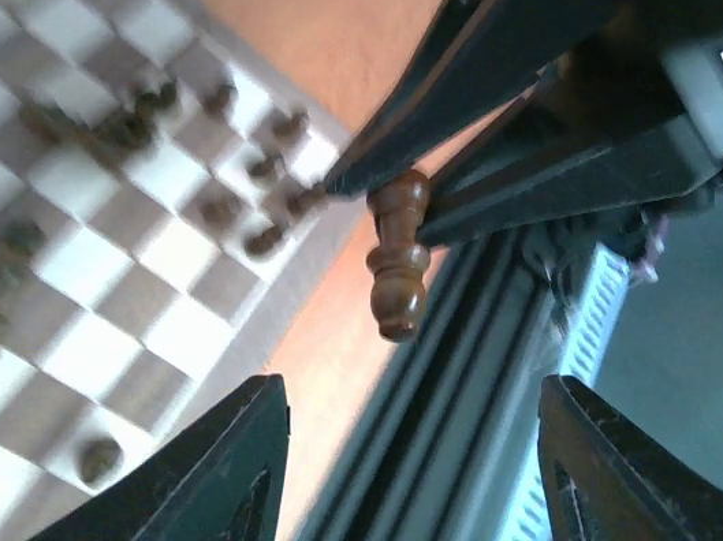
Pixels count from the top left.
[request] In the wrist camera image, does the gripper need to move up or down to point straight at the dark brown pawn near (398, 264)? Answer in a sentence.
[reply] Shift up.
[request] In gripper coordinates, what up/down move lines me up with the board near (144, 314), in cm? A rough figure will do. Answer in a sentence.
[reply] The up/down offset of the board near (144, 314) from the tool axis, in the tool frame, is 8 centimetres down.
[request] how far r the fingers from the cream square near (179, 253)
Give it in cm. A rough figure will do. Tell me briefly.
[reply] Something like 22 centimetres.
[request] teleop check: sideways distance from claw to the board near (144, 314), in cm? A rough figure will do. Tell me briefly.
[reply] Roughly 13 centimetres to the left for the board near (144, 314).
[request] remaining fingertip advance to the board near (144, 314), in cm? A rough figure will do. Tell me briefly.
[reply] Close to 14 centimetres.
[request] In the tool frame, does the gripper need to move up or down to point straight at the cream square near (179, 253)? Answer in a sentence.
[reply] For pointing at the cream square near (179, 253), the required vertical shift in the tool frame is down.
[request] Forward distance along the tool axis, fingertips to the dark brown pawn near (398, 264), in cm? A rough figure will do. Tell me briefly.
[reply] About 3 centimetres, forward only.
